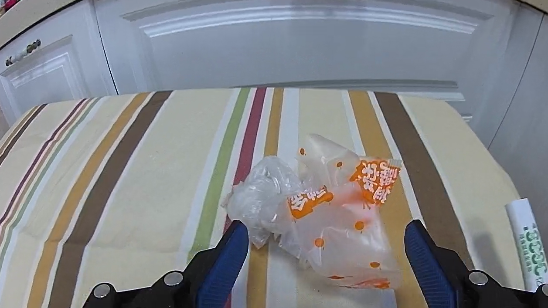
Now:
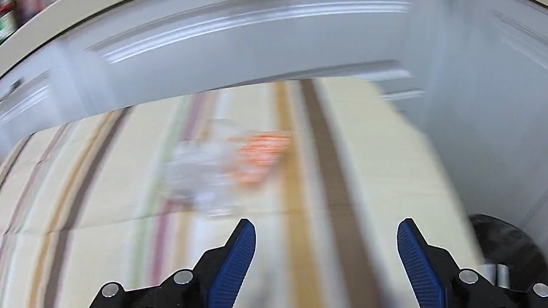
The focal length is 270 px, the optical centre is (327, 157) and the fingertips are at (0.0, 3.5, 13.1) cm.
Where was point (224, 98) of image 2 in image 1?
[292, 99]
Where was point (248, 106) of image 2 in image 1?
[321, 113]
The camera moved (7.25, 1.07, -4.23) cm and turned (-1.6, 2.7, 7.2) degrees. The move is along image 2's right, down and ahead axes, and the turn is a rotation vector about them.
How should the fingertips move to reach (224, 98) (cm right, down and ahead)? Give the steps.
Match in image 1: (292, 99)
Lens distortion: too large to triangulate
Depth by eye ≈ 33.3 cm
Right of the camera ≈ -13.6 cm
Down from the camera ≈ -7.8 cm
From the fingertips = (right, down, depth) − fingertips = (-13.6, -7.8, 33.3) − (0.0, 3.5, 13.1) = (-13.6, -11.3, 20.2) cm
Between the fingers? no
